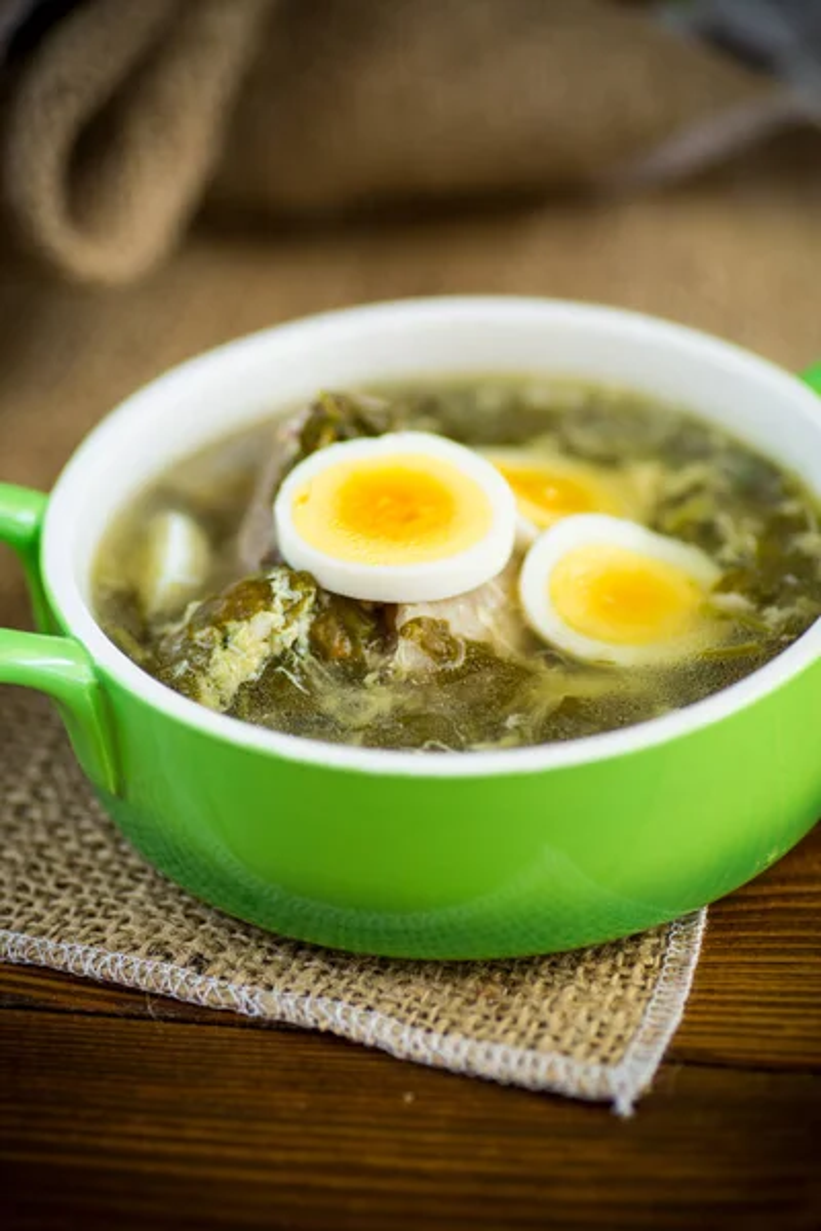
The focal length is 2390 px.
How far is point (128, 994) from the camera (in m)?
0.39
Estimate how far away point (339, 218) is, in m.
0.58
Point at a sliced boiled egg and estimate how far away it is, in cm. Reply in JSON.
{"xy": [397, 518], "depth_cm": 42.1}
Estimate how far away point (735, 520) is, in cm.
44.9
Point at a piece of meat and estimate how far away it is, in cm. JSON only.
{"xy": [298, 448], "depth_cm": 44.1}
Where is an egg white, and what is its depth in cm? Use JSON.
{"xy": [401, 575], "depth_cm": 40.8}
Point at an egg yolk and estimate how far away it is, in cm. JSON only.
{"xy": [391, 509], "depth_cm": 42.4}
